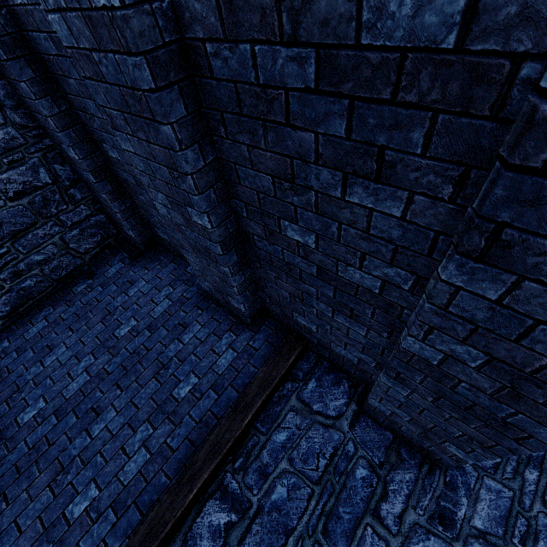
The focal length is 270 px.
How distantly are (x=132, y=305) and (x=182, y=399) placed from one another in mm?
1926

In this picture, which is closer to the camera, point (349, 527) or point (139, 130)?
point (139, 130)

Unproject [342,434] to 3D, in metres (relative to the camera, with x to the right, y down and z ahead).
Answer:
(0.84, 1.96, 3.33)

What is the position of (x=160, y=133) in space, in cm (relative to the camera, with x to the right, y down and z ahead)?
(-80, -99, 193)

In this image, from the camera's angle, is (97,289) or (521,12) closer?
(521,12)

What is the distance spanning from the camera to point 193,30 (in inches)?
60.6

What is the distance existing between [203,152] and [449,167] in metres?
1.65

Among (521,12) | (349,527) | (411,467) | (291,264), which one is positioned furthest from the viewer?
(411,467)

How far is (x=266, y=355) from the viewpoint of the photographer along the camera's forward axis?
147 inches

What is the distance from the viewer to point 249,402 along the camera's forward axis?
334cm

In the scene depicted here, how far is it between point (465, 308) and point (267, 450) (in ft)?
9.90

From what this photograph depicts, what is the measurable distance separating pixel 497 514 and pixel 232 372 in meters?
3.15

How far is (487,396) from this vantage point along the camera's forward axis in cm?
161

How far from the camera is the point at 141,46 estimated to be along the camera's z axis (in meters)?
1.50

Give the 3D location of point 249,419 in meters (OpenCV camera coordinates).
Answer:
(-0.28, 1.74, 3.26)

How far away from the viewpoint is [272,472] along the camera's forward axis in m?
3.19

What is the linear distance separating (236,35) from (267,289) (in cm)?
250

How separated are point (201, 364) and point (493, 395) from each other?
3215 mm

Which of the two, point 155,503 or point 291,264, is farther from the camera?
point 155,503

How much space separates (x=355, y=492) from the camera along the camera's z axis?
117 inches

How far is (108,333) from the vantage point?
4289 millimetres

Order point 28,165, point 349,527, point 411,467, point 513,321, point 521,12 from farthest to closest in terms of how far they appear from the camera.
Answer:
point 28,165 > point 411,467 > point 349,527 > point 513,321 > point 521,12

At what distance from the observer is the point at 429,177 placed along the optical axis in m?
1.27
